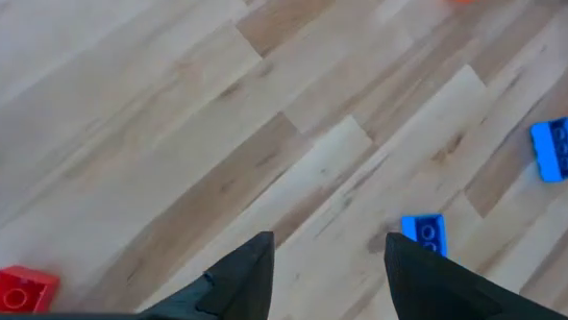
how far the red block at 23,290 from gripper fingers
24.1 cm.
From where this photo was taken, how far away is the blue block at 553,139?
35.8 cm.
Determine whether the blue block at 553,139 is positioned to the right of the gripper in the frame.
Yep.
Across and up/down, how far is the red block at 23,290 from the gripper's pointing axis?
20.3 cm left; 8.7 cm down.
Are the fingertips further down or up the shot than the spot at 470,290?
Up.
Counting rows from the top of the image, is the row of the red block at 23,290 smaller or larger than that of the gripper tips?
Larger.
